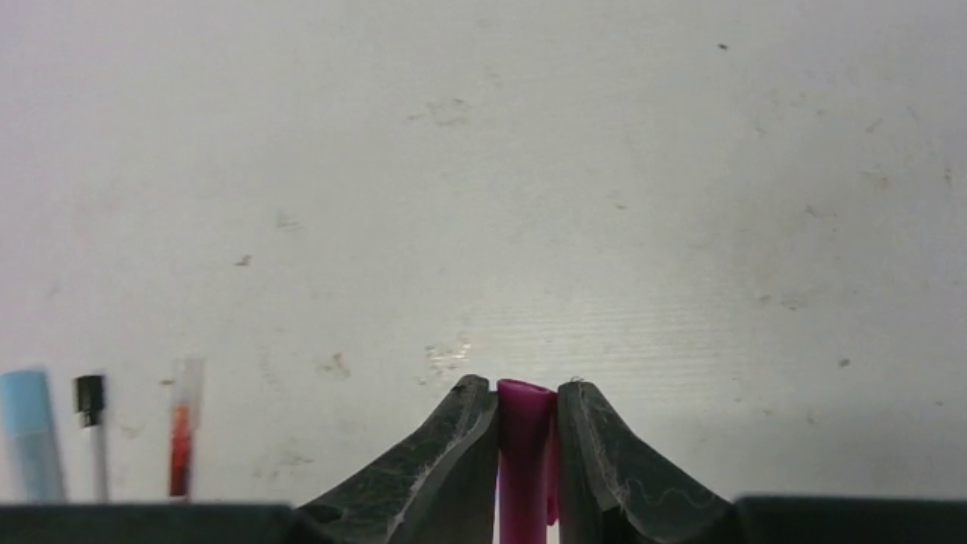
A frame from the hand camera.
The distance between the lens and the light-blue cap @ 21,385 is 0.44 m.
The longest measurement of the light-blue cap @ 21,385 is around 0.04 m.
